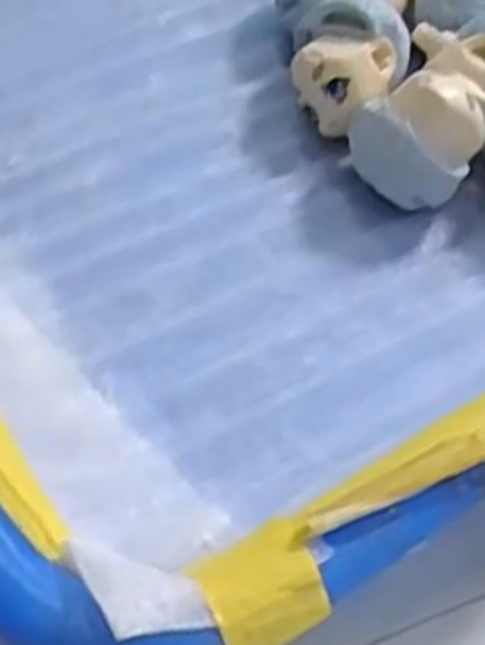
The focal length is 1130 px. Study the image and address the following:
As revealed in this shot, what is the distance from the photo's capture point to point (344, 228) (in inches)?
8.86

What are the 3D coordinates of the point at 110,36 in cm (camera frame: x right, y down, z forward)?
(-2.9, -6.2, 25.3)

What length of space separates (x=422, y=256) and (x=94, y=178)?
0.214 feet

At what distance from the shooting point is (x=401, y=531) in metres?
0.150

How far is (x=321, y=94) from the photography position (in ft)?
0.762

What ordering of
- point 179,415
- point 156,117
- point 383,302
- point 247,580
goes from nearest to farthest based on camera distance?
point 247,580 → point 179,415 → point 383,302 → point 156,117

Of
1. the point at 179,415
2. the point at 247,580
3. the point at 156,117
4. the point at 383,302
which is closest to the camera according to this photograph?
the point at 247,580

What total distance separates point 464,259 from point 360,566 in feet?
0.294

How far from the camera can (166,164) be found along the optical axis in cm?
22.8

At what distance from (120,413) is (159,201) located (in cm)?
5.1

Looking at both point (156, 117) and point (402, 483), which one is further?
point (156, 117)

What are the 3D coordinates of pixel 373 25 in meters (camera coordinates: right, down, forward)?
(0.026, -0.058, 0.228)

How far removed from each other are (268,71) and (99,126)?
0.143 feet

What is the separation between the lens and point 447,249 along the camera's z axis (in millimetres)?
222

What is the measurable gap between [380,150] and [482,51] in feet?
0.113

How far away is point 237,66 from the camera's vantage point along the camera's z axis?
9.99 inches

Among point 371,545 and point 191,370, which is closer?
point 371,545

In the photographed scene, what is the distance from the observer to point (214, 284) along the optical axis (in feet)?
0.685

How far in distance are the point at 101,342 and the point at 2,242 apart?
0.103ft

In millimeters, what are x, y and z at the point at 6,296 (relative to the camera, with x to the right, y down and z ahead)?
(-42, -4, 201)

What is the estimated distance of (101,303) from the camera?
20.4cm

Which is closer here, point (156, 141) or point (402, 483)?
point (402, 483)

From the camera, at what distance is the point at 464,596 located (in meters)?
0.176
